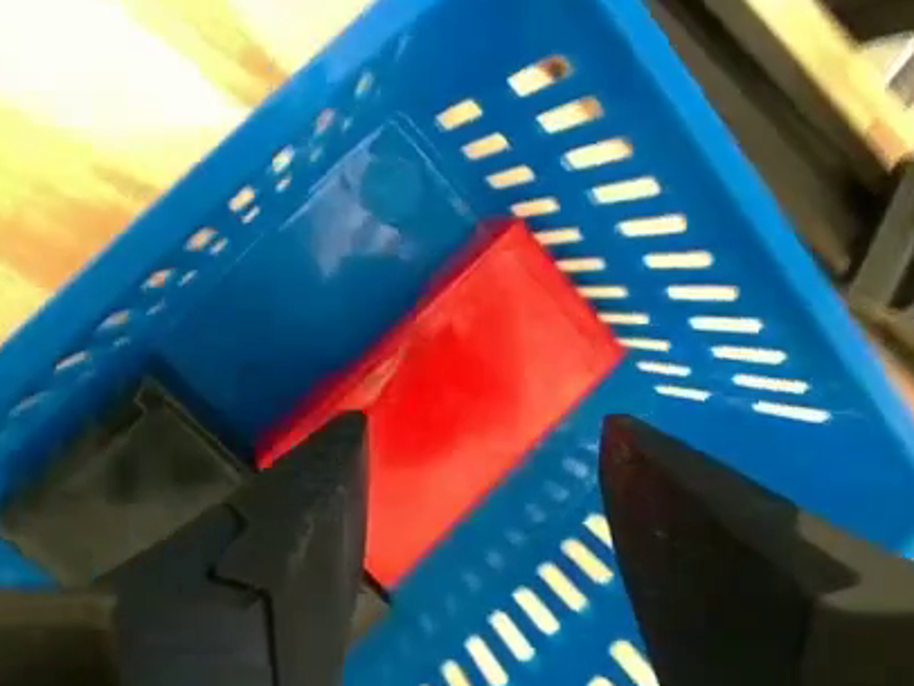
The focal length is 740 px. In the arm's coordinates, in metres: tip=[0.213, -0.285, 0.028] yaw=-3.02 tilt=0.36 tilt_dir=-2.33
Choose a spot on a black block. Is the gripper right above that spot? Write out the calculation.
Black block: pixel (124, 471)
Where the gripper would land: (428, 397)
Offset right in the picture ≈ -0.054 m
Offset up in the picture ≈ -0.008 m
Picture right, in the arm's axes = (cos(yaw), sin(yaw)) = (cos(-3.02), sin(-3.02)) = (-0.993, -0.121)
Picture up, in the arm's axes = (-sin(yaw), cos(yaw)) = (0.121, -0.993)
Move = offset right × picture right + offset up × picture up = -0.054 × (-0.993, -0.121) + (-0.008) × (0.121, -0.993) = (0.053, 0.014) m
Target = tip + move = (0.213, -0.285) + (0.053, 0.014) = (0.266, -0.271) m
Distance to move = √(0.053² + 0.014²) = 0.055 m
Lined up (within 0.02 m)? 0.055 ≥ 0.02, so no
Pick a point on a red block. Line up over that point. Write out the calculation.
Red block: pixel (451, 381)
Where the gripper would land: (428, 397)
Offset right in the picture ≈ 0.004 m
Offset up in the picture ≈ 0.002 m
Picture right, in the arm's axes = (cos(yaw), sin(yaw)) = (cos(-3.02), sin(-3.02)) = (-0.993, -0.121)
Picture up, in the arm's axes = (-sin(yaw), cos(yaw)) = (0.121, -0.993)
Move = offset right × picture right + offset up × picture up = 0.004 × (-0.993, -0.121) + 0.002 × (0.121, -0.993) = (-0.004, -0.002) m
Target = tip + move = (0.213, -0.285) + (-0.004, -0.002) = (0.209, -0.287) m
Distance to move = √((-0.004)² + (-0.002)²) = 0.004 m
Lined up before the move (within 0.02 m)? 0.004 < 0.02, so yes
